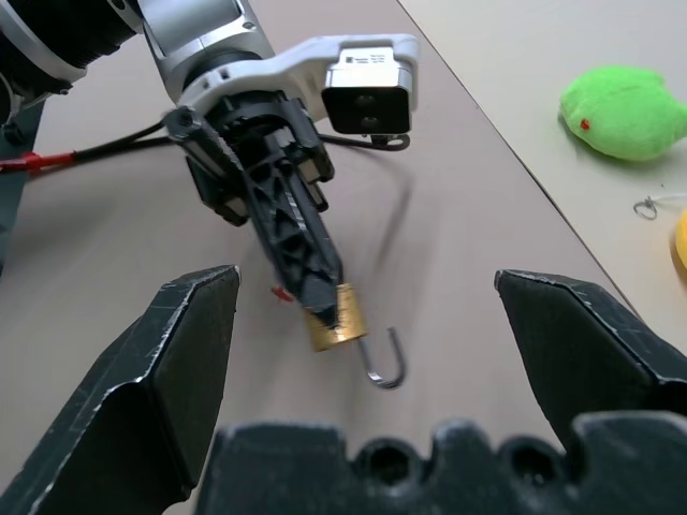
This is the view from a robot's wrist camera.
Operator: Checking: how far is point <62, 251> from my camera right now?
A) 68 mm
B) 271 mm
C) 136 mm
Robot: B
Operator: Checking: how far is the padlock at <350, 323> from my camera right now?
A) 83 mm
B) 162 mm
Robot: B
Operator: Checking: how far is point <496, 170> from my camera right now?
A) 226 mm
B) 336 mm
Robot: B
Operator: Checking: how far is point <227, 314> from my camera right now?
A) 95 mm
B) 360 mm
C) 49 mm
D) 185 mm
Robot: A
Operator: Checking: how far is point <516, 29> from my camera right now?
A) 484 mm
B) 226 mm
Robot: A
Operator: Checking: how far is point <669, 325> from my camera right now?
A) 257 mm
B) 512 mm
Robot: A
